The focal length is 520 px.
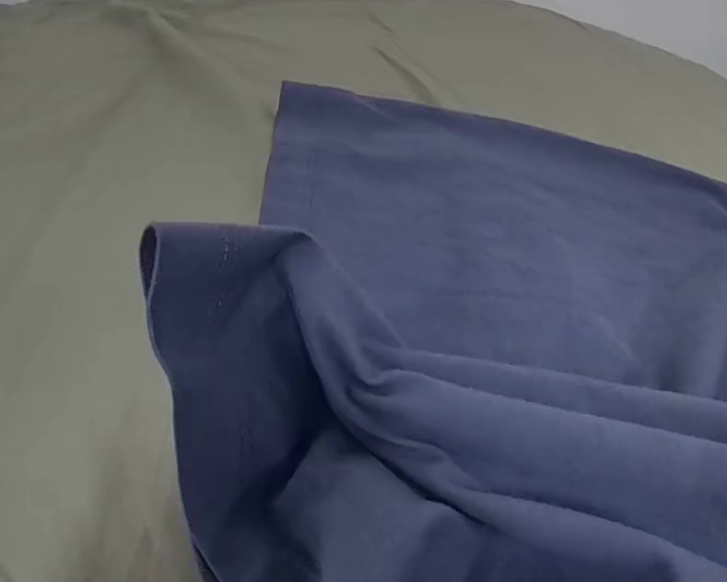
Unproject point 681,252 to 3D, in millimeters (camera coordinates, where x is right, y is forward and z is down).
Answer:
(170, 256, -31)

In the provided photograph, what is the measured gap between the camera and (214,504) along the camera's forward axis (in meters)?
0.125

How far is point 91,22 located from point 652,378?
0.592 metres

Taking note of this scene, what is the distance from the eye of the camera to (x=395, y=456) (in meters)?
0.146

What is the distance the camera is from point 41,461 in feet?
0.410

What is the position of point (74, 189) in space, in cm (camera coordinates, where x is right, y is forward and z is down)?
(-13.2, 22.4, -5.5)

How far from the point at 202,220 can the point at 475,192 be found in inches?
5.05

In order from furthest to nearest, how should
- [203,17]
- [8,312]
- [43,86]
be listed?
1. [203,17]
2. [43,86]
3. [8,312]

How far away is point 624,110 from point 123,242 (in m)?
0.389

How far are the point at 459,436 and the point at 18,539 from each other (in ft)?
0.423

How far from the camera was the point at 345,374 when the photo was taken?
15.8 centimetres

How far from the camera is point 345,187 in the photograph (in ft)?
0.794

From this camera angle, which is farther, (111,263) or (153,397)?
(111,263)

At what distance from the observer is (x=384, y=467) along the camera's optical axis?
0.479ft

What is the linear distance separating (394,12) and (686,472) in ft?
1.727

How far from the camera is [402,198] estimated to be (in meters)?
0.243

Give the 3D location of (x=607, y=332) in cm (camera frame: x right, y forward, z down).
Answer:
(10.1, 20.5, 1.2)

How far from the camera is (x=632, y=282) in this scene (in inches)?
9.13

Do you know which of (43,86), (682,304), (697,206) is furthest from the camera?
(43,86)

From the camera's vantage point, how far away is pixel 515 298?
0.207 m

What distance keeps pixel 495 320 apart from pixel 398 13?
45.7cm

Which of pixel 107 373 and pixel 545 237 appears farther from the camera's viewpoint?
pixel 545 237
